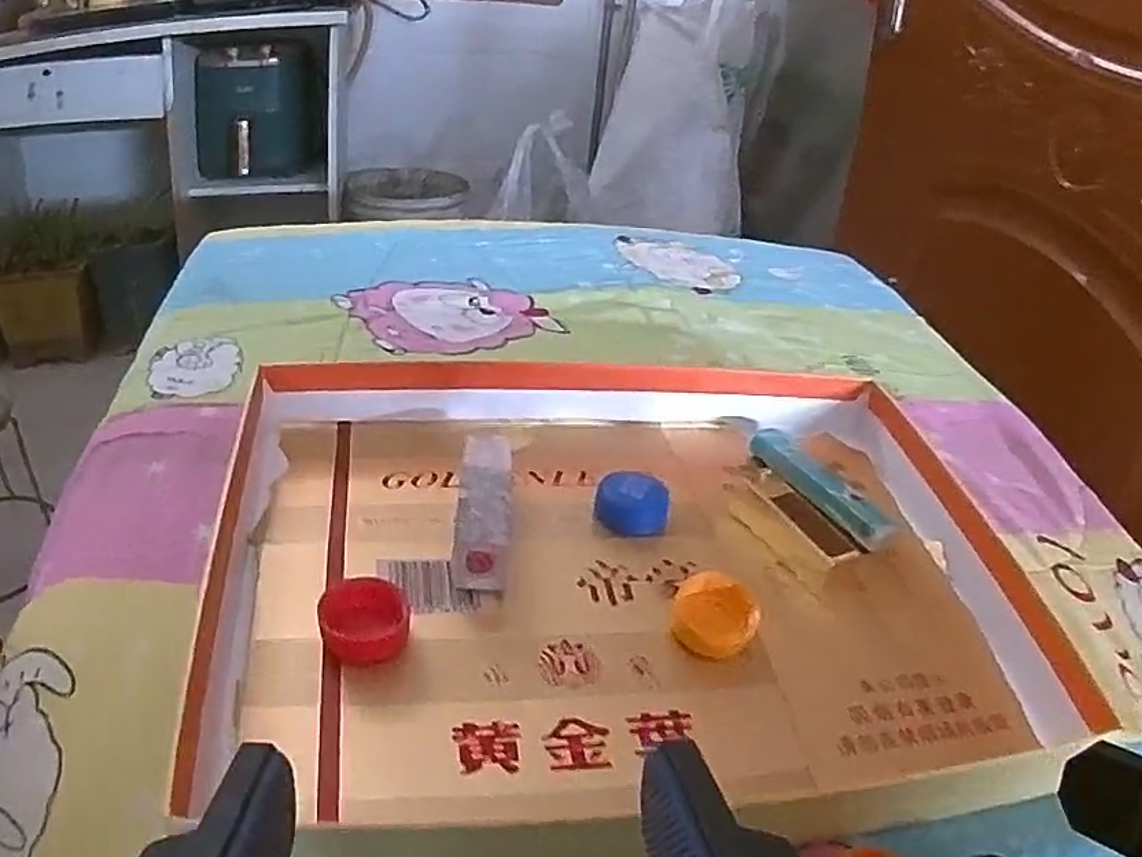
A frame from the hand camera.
1. To grab the blue cap located at (630, 503) from the side while staying clear of the red cap located at (363, 614), approach from its right or left side, camera's view?
Right
2. Copying the photo's arrangement of the red cap located at (363, 614) and the blue cap located at (630, 503) onto a shelf, which side would the red cap located at (363, 614) occupy, right or left?
Left
